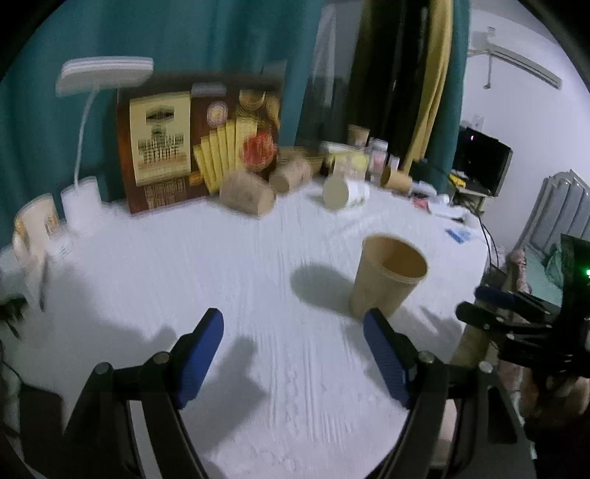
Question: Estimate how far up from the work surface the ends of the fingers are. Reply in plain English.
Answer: The drop is 9.1 cm.

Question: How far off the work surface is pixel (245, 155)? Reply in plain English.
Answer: It's 7.9 cm up.

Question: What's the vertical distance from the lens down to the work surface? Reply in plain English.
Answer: The camera is at 19.8 cm.

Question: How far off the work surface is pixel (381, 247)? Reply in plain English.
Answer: It's 7.0 cm up.

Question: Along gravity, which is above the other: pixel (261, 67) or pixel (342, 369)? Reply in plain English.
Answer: It's pixel (261, 67).

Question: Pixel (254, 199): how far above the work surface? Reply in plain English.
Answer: It's 3.6 cm up.

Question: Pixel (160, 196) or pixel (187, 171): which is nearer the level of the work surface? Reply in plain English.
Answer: It's pixel (160, 196).

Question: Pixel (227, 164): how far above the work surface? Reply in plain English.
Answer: It's 6.4 cm up.

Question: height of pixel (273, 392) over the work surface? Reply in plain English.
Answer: Its height is 0.0 cm.

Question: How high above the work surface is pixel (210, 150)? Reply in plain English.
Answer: It's 9.7 cm up.

